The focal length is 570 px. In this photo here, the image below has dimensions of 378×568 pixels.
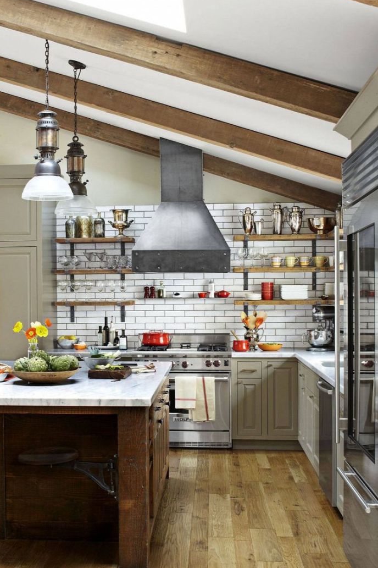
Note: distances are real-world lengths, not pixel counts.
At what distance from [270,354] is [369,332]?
10.5 ft

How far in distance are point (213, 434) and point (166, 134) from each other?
3.12 meters

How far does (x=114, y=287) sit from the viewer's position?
6.54 m

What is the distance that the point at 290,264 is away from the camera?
6257 millimetres

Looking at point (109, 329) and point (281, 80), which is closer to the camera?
point (281, 80)

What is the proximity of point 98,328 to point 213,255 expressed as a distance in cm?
173

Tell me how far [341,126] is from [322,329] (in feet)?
11.0

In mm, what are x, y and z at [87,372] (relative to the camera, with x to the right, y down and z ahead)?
(-771, 669, 4282)

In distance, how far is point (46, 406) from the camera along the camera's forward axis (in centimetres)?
326

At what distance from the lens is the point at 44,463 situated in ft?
11.0

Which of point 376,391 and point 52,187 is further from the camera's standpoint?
point 52,187

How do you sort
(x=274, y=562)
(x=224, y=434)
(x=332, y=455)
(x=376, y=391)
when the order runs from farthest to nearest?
1. (x=224, y=434)
2. (x=332, y=455)
3. (x=274, y=562)
4. (x=376, y=391)

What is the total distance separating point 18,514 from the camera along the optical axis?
3.62 m

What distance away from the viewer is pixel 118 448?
10.7ft

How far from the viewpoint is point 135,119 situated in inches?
205

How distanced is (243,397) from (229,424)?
31cm

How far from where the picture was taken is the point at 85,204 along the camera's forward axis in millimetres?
4047

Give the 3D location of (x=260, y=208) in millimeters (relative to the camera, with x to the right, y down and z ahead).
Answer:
(820, -867, 6480)

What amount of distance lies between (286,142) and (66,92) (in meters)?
2.08

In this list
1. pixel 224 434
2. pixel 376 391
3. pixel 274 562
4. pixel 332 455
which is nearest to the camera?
pixel 376 391

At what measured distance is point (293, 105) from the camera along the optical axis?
334 centimetres

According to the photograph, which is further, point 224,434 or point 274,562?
point 224,434

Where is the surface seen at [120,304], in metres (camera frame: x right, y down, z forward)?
(-0.78, 0.23, 6.37)
